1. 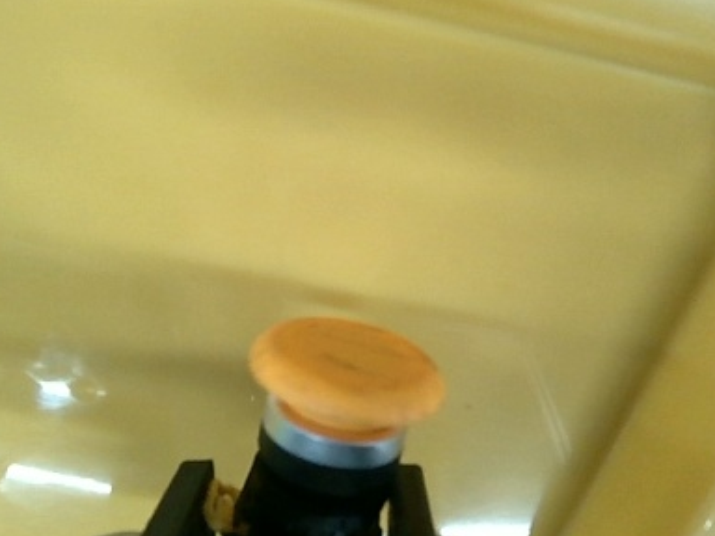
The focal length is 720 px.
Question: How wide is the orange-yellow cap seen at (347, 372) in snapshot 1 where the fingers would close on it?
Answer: 4.0 centimetres

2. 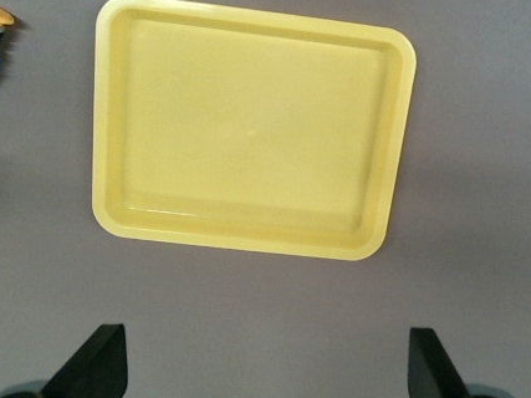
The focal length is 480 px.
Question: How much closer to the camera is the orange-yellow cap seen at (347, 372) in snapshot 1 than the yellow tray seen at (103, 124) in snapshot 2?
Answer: 37.3 centimetres

